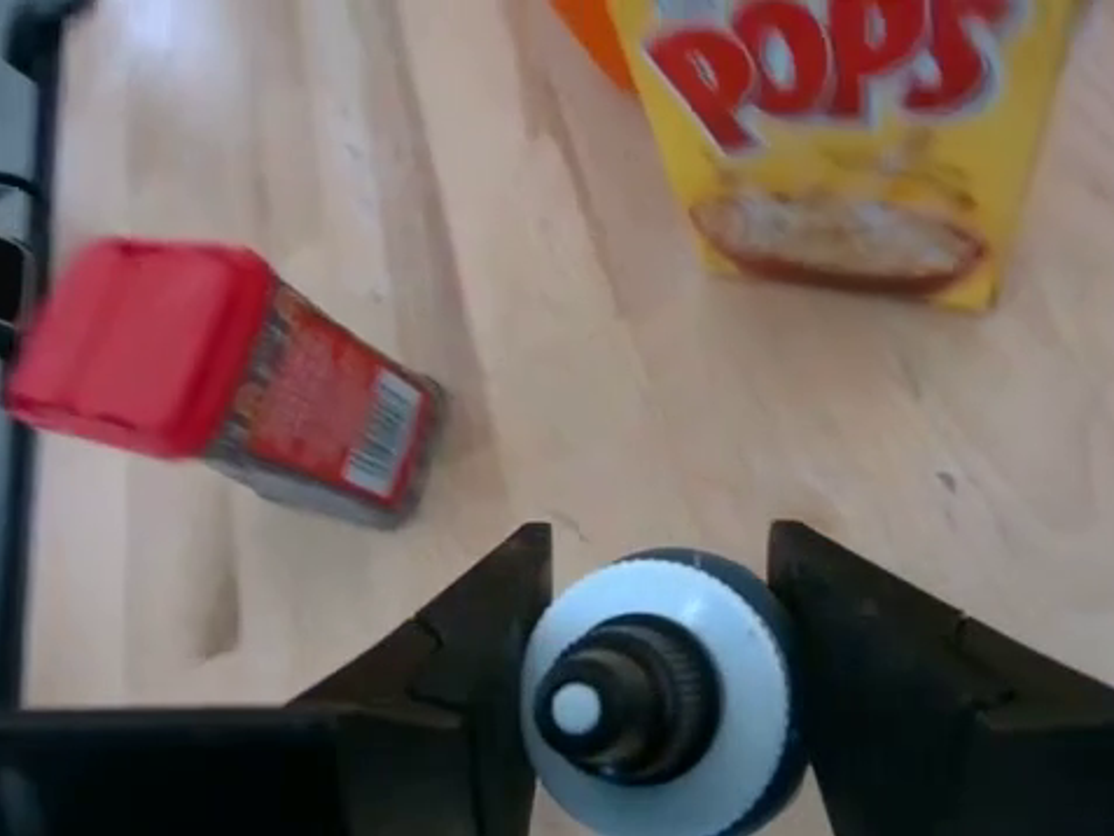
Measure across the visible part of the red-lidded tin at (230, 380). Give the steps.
True span ~ 4.2 cm
Edge pixels: (206, 459), (266, 266)
Span in pixels = sqrt((266 - 206)**2 + (459 - 266)**2) = 202 px
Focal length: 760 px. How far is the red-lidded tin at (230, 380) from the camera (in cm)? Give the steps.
Distance from the camera = focal length * true span / span in pixels = 760 * 4.2 / 202 = 15.8 cm
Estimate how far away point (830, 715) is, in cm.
8.2
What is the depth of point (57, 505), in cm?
27.5
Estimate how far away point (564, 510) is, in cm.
20.2
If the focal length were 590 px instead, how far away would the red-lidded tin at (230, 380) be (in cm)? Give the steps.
Distance from the camera = focal length * true span / span in pixels = 590 * 4.2 / 202 = 12.3 cm
